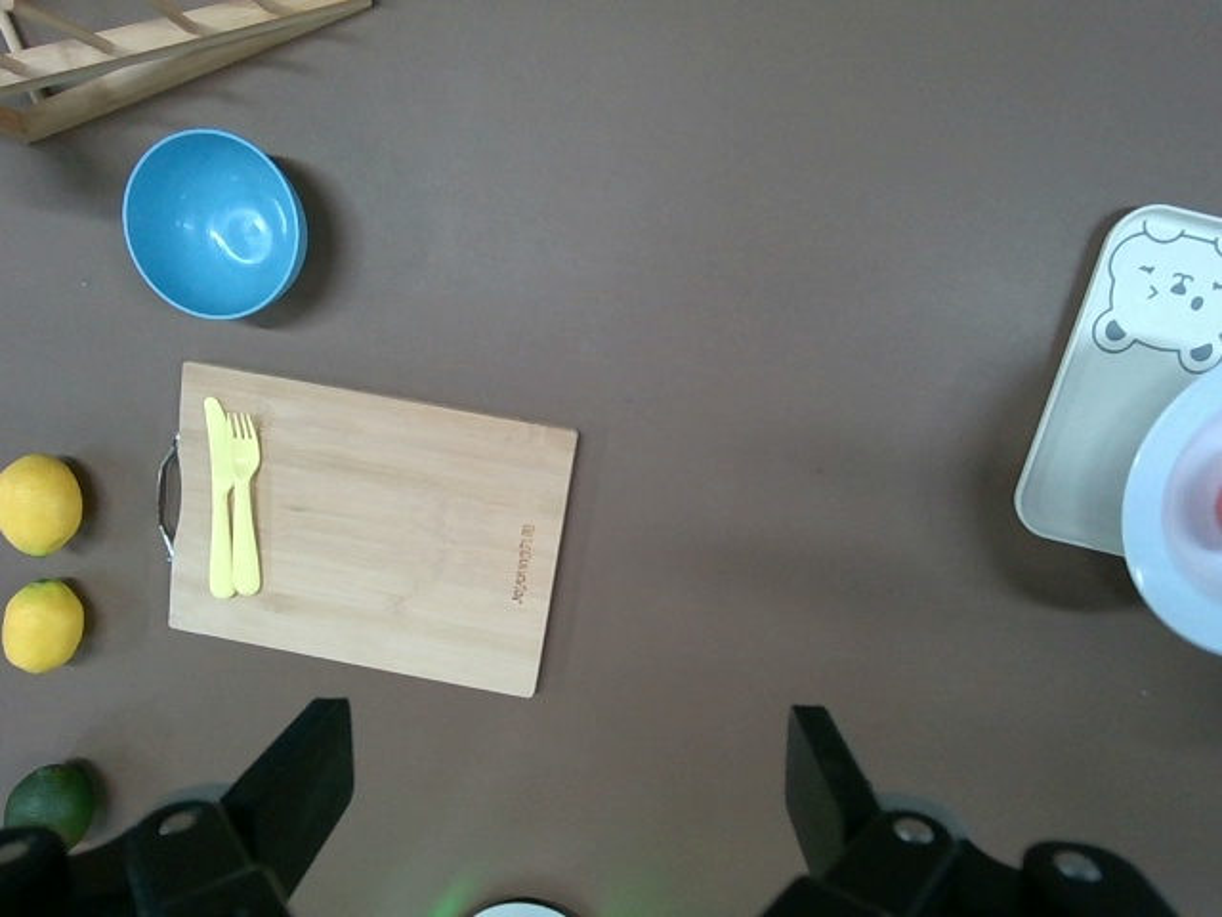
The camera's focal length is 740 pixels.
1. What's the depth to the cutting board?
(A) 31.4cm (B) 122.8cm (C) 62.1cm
C
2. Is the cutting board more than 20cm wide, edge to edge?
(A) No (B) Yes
B
